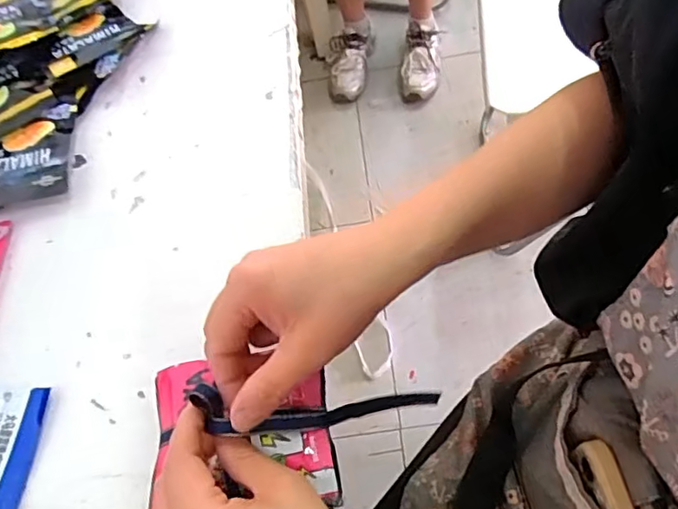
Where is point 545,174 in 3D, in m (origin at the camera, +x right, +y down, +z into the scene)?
(0.121, -0.046, 0.328)

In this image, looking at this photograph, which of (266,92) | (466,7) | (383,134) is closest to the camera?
(266,92)

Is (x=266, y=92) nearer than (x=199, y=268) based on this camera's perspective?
No

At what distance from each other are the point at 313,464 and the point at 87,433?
155 millimetres

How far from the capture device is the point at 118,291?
406 mm

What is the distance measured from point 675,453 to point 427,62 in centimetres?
127.6

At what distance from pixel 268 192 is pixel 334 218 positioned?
0.880 meters

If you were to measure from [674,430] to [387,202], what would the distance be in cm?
104.3

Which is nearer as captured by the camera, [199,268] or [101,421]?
[101,421]

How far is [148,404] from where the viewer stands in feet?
1.183

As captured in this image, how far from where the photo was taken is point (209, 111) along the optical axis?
47.2 cm

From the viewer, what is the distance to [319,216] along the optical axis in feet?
4.341

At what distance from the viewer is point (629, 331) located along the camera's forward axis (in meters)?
0.329

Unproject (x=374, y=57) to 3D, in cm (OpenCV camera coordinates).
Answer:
(9.7, -51.3, 150.3)

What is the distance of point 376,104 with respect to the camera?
1.457m

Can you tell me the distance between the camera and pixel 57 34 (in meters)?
0.519

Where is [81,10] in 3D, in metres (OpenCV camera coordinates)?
(-0.235, -0.223, 0.544)

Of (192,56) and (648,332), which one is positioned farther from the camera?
(192,56)

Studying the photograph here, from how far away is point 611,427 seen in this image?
0.358 meters

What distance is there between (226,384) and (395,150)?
3.754ft

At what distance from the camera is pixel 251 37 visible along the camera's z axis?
51.5cm

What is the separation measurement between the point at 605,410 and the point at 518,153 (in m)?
0.182

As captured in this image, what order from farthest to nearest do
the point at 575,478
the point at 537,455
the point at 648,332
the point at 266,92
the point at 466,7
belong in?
1. the point at 466,7
2. the point at 266,92
3. the point at 537,455
4. the point at 575,478
5. the point at 648,332
